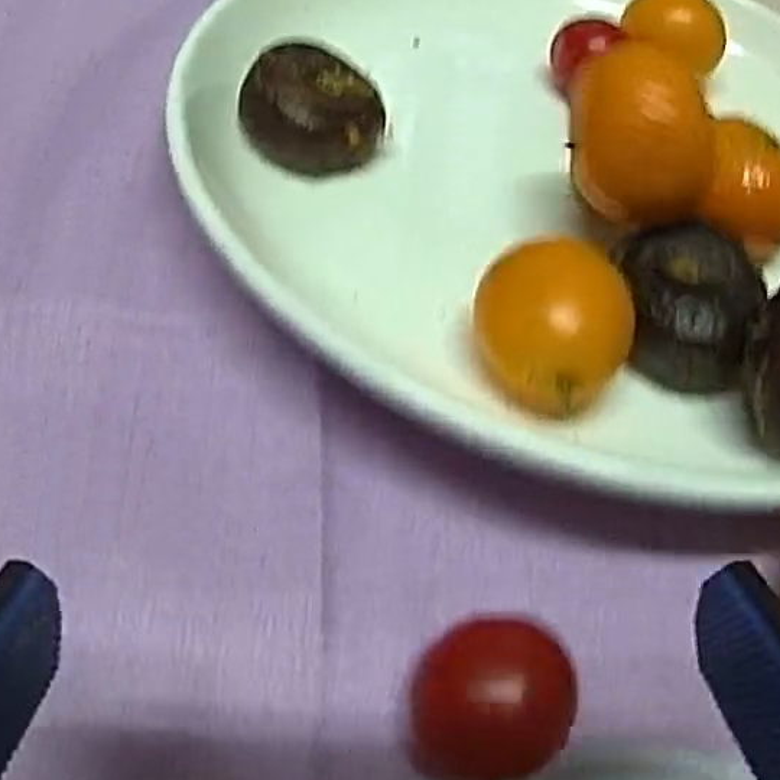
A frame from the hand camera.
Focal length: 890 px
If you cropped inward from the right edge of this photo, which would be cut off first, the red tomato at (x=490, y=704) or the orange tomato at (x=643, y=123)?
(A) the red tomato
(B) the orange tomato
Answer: B
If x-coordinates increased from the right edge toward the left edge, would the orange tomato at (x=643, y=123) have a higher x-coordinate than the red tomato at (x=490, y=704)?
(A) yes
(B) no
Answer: B
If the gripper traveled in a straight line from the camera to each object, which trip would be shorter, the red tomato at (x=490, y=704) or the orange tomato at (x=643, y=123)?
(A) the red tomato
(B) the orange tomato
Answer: A
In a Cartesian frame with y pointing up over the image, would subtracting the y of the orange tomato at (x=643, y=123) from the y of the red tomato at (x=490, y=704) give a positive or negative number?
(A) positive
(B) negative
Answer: B
